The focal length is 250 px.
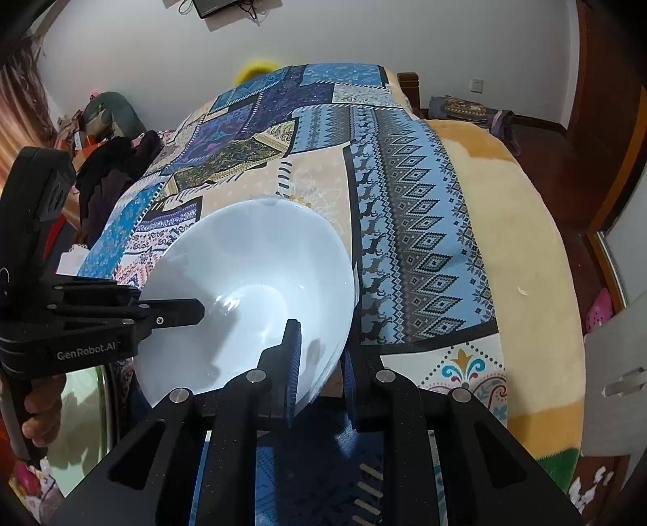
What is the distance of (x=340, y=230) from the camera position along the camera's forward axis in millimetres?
190

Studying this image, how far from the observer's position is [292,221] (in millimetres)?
143

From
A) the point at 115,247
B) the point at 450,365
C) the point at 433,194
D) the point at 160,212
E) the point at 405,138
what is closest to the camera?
the point at 450,365

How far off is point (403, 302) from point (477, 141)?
15.1cm

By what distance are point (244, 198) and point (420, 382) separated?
0.715 ft

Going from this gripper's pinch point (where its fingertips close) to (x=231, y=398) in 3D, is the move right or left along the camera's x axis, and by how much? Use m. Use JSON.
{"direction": "left", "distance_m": 0.026}

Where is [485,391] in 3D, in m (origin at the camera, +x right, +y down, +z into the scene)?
(0.084, 0.061, 0.092)

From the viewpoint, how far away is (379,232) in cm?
17.1

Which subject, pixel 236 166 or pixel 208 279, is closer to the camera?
pixel 208 279

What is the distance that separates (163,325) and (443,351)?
0.515 ft

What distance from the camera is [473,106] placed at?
0.840 meters

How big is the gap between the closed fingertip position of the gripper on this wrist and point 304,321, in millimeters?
16

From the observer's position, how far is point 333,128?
31.8 cm

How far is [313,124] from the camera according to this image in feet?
1.092

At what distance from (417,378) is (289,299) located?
8.9 centimetres

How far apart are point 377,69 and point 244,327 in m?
0.638

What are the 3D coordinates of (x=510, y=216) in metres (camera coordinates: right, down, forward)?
(0.122, -0.033, 0.120)

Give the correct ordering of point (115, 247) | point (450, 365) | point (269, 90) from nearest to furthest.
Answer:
point (450, 365) < point (115, 247) < point (269, 90)

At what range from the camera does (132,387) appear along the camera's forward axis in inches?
5.80

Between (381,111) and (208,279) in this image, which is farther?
(381,111)

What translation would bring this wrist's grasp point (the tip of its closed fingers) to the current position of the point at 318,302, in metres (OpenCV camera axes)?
(0.000, -0.018, 0.005)

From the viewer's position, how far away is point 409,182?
0.167 metres

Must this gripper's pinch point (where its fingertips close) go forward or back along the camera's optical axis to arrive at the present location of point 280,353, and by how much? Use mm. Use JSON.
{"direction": "back", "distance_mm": 42}

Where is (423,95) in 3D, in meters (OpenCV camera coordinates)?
(0.614, -0.996, 1.083)

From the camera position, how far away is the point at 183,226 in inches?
10.02

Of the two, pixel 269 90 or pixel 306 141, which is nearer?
pixel 306 141

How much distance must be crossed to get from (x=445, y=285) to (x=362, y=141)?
0.504 ft
